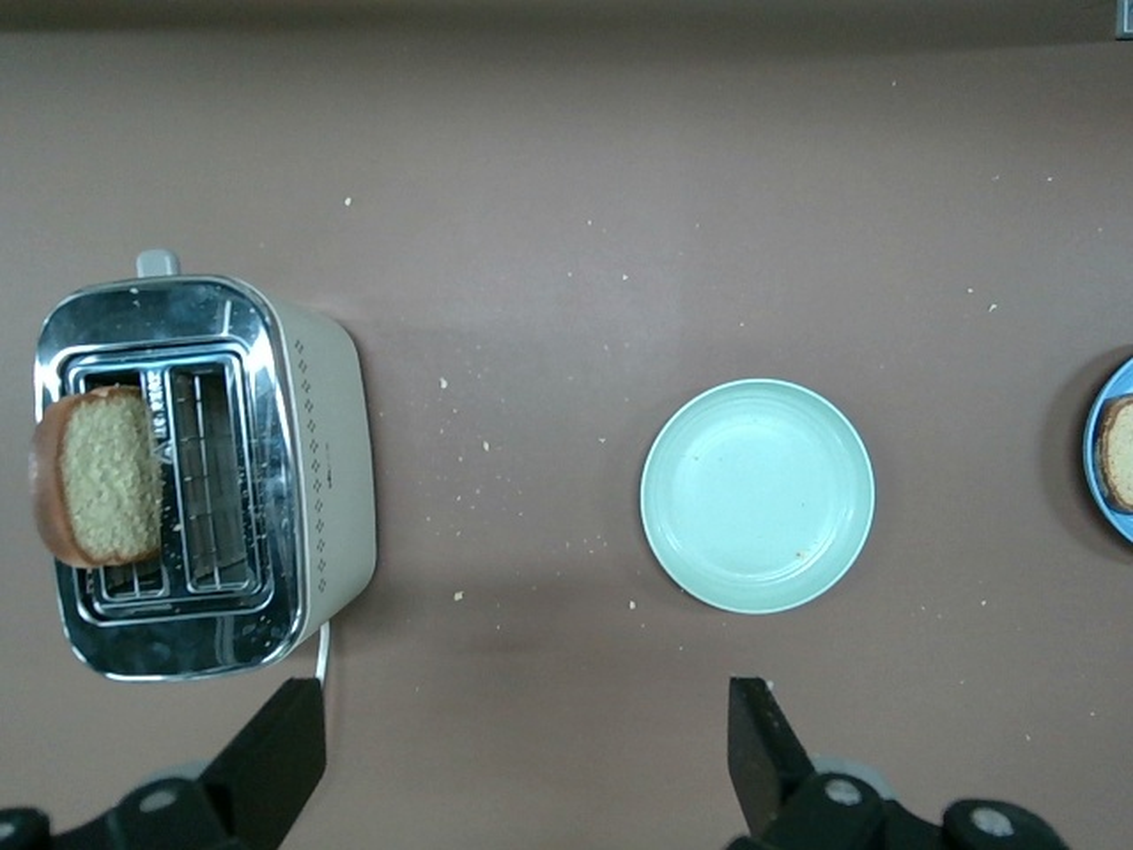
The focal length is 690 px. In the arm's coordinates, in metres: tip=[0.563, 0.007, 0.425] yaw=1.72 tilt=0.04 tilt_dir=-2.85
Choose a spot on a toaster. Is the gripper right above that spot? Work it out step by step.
Toaster: pixel (250, 379)
Where the gripper would land: (564, 482)
Offset right in the picture ≈ -0.183 m
Offset up in the picture ≈ 0.086 m
Picture right, in the arm's axes = (cos(yaw), sin(yaw)) = (cos(1.72), sin(1.72)) = (-0.149, 0.989)
Picture up, in the arm's axes = (-sin(yaw), cos(yaw)) = (-0.989, -0.149)
Move = offset right × picture right + offset up × picture up = -0.183 × (-0.149, 0.989) + 0.086 × (-0.989, -0.149) = (-0.058, -0.194) m
Target = tip + move = (0.563, 0.007) + (-0.058, -0.194) = (0.505, -0.187) m
Distance to move = √((-0.058)² + (-0.194)²) = 0.202 m
Lined up (within 0.02 m)? 0.202 ≥ 0.02, so no
